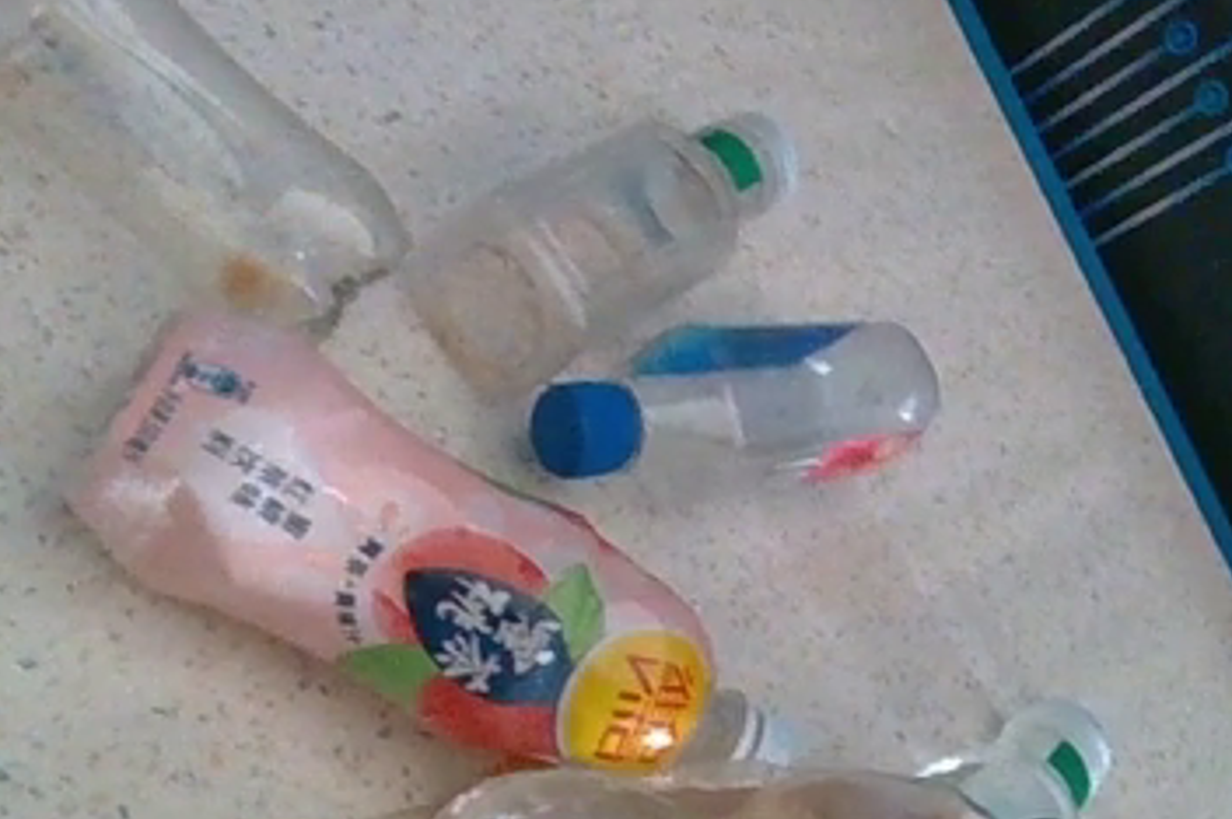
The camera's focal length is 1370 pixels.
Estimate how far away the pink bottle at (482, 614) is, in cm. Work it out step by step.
Actual size ≈ 16.3 cm
Edges: (127, 404), (687, 735)
Size in the image = √((687 − 127)² + (735 − 404)²) = 651 px
Distance = focal length × actual size / size in the image = 1370 × 16.3 / 651 = 34.3 cm
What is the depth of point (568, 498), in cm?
44.8
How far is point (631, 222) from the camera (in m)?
0.433
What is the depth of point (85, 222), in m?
0.375
